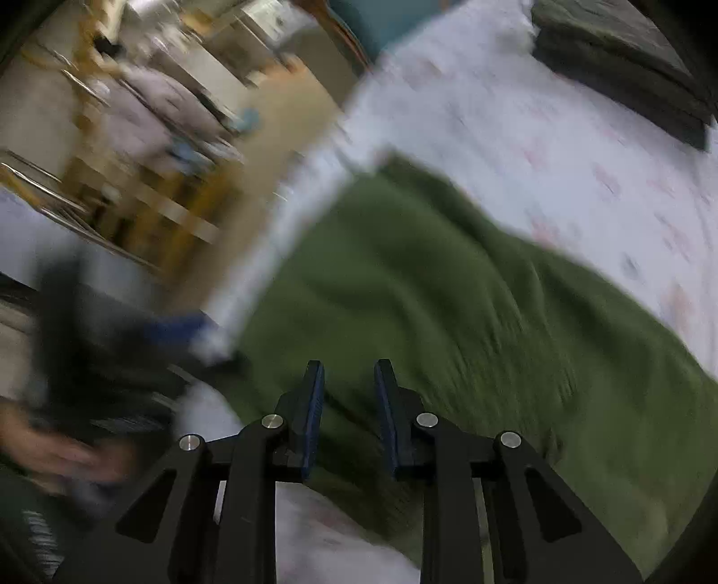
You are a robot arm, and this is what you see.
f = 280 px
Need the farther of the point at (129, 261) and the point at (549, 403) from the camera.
the point at (129, 261)
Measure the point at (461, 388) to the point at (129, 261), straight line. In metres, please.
1.623 m
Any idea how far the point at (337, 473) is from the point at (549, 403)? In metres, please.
0.133 m
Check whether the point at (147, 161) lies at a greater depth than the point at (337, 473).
yep
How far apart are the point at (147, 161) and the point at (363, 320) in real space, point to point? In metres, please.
1.420 m
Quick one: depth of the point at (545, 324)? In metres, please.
0.137 m
